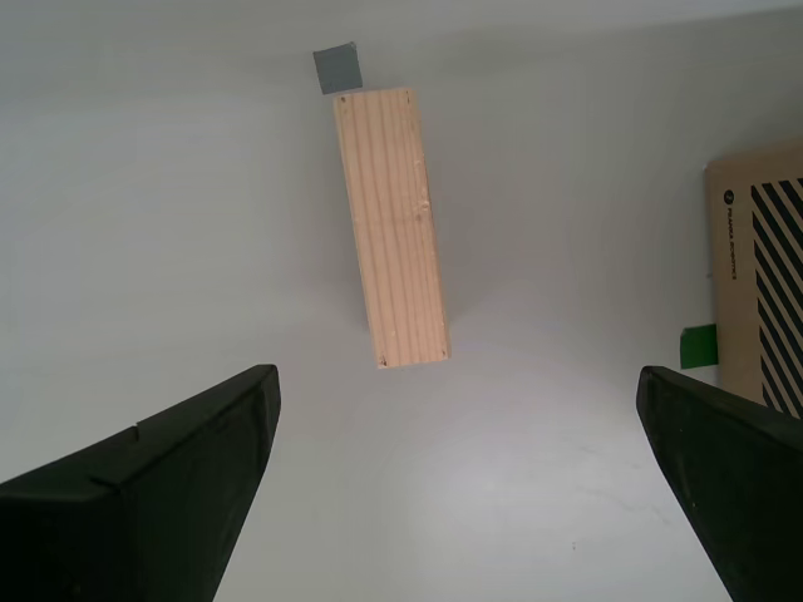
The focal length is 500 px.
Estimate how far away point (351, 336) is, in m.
0.284
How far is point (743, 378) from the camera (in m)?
0.270
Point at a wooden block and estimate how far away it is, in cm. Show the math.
Pixel: (378, 122)
Edge pixels: (373, 91), (415, 363)
Size in pixels = √((415 − 373)² + (363 − 91)²) = 275 px
True size ≈ 12.0 cm
Distance from the camera = focal length × true size / size in pixels = 500 × 12.0 / 275 = 21.8 cm
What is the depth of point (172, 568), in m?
0.069
